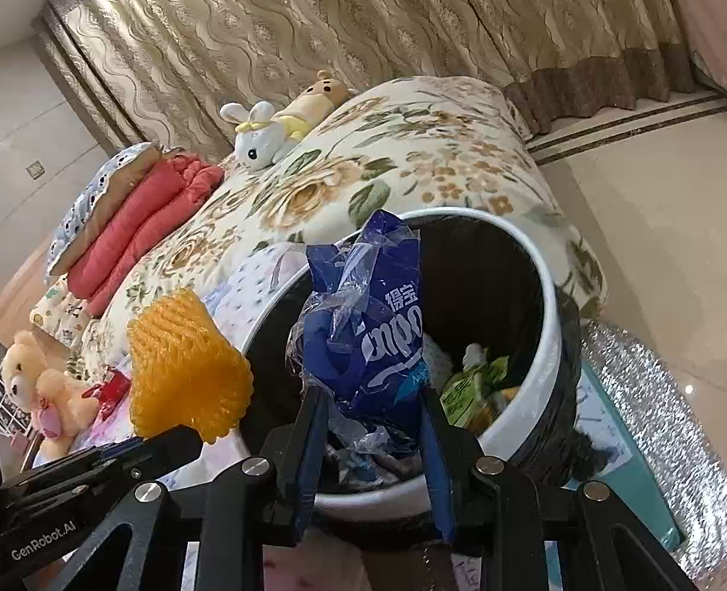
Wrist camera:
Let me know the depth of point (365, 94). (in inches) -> 30.3 inches.
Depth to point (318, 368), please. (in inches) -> 4.4 inches.
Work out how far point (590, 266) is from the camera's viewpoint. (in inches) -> 15.1 inches.
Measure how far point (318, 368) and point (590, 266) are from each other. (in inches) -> 15.9 inches.
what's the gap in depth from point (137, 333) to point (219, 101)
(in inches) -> 49.1 inches.
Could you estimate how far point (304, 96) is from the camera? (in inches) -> 33.1 inches.
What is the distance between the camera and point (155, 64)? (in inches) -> 49.2 inches.
